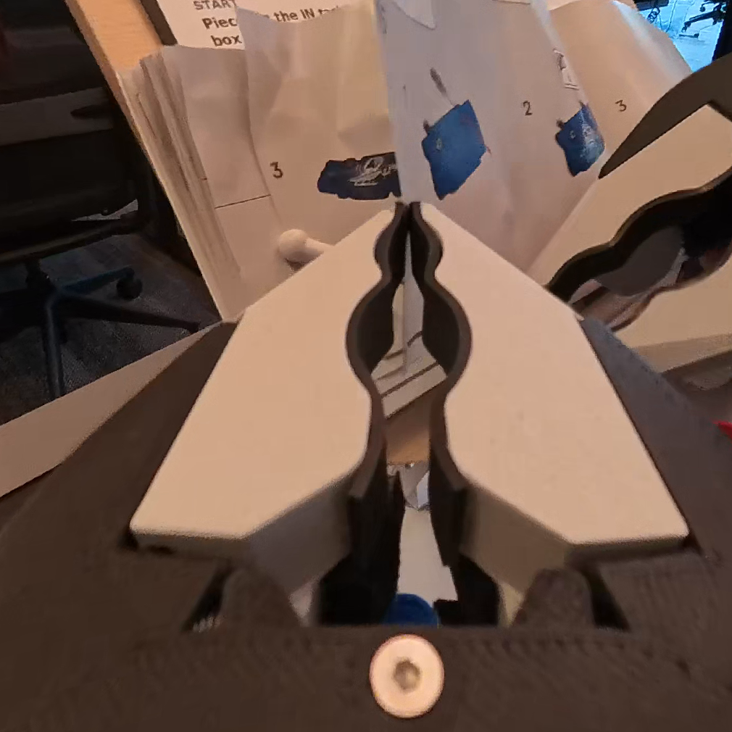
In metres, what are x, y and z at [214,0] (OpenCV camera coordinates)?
(-0.051, -0.126, 0.186)

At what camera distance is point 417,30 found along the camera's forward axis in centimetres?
15.0

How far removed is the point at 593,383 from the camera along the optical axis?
0.08 m

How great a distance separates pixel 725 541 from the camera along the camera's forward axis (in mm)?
64

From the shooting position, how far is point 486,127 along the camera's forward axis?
0.18 metres

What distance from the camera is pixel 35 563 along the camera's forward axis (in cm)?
6.9

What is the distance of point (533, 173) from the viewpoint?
19.9 centimetres

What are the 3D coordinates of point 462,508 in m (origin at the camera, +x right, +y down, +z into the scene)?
(0.012, 0.016, 0.073)

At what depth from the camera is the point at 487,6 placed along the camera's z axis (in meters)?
0.17

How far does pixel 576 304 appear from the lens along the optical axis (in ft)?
0.70

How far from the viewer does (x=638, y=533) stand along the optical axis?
66mm
